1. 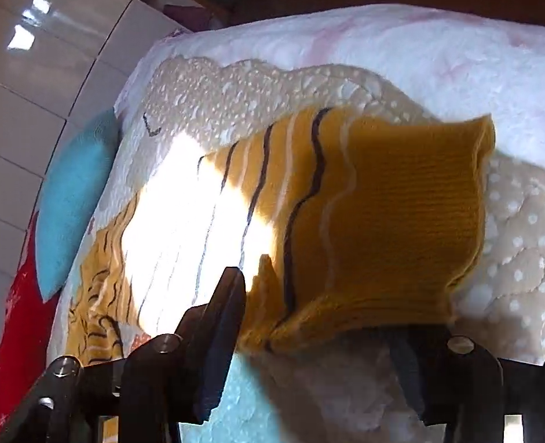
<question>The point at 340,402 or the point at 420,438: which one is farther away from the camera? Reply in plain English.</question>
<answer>The point at 340,402 sits farther back.</answer>
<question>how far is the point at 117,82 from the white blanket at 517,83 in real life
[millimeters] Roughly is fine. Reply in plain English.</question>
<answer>approx 2276 millimeters</answer>
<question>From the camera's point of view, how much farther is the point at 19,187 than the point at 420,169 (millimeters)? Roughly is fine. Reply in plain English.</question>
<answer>About 1859 millimeters.</answer>
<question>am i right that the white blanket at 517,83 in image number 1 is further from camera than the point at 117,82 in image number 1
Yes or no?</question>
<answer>No</answer>
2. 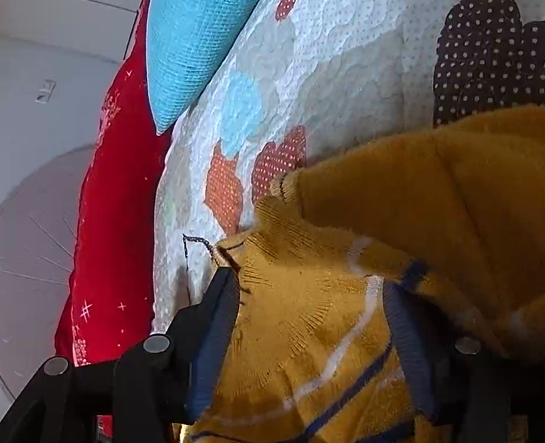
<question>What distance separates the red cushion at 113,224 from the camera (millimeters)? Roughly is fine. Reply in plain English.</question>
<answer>It's roughly 637 millimeters from the lens.</answer>
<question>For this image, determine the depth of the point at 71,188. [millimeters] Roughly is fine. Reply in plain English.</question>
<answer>Somewhere near 1577 millimeters.</answer>
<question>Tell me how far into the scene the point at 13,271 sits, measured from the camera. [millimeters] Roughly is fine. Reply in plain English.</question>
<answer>About 1260 millimeters.</answer>
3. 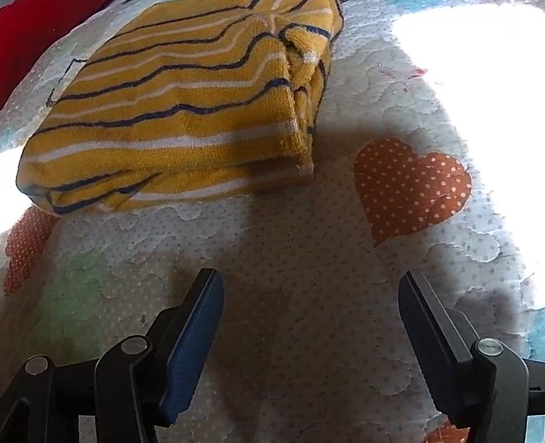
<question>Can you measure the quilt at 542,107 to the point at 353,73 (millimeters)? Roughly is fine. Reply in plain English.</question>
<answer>126 millimeters or so.</answer>
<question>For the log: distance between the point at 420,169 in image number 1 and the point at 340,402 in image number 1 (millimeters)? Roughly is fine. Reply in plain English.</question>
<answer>Roughly 90 millimeters in a straight line.</answer>
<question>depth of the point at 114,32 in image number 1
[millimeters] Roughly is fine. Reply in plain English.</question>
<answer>It's roughly 1804 millimeters from the lens.</answer>
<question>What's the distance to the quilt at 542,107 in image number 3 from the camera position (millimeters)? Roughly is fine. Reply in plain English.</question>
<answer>That's 150 millimeters.</answer>
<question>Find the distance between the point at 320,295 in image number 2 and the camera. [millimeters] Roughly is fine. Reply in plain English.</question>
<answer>Approximately 159 millimeters.</answer>
